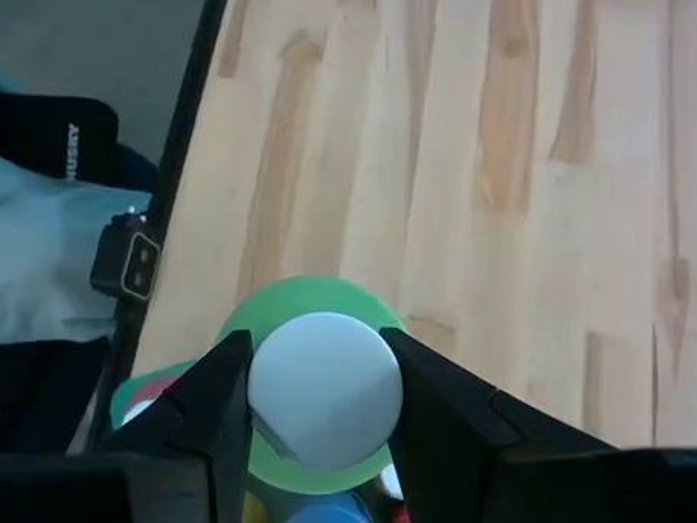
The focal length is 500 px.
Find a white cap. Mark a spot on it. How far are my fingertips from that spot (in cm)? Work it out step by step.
Where the fingertips would meet: at (326, 354), depth: about 10.9 cm
White cap: at (327, 380), depth: about 8.7 cm
Ahead = object depth - fingertip depth = 8.7 - 10.9 = -2.2 cm
Right of the fingertips: about -0.2 cm
Down from the fingertips: about 0.1 cm
Straight-line distance = sqrt(ahead^2 + right^2 + down^2) = sqrt((-2.2)^2 + (-0.2)^2 + 0.1^2) = 2.2 cm
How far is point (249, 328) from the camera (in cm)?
10.9
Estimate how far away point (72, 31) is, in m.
1.50
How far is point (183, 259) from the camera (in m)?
0.39
